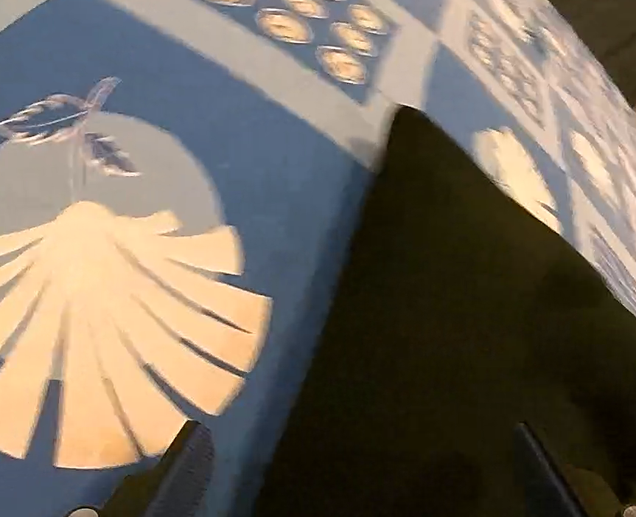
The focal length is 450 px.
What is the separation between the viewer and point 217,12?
23.8cm

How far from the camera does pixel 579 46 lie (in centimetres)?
118.5

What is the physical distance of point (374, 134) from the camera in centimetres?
26.6

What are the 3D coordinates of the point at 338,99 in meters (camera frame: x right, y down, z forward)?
(0.011, -0.096, 0.262)

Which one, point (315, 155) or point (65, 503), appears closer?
point (65, 503)

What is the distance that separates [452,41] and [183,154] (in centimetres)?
36.8

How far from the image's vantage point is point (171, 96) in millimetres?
193

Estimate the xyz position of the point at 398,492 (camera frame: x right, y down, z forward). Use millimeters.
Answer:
(27, 82, 142)

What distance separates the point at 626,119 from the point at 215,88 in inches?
56.63

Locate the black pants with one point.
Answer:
(455, 404)

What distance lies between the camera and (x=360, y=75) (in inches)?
11.35

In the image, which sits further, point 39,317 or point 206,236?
point 206,236

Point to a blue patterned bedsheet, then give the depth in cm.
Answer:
(79, 35), 17.7 cm

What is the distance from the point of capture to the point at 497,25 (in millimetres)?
586

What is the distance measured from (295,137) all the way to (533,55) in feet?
2.06

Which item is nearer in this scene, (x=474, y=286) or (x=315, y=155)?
(x=474, y=286)

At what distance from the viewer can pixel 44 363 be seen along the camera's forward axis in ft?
0.39

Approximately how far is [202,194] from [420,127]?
0.14 metres

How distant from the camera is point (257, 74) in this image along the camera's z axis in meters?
0.23
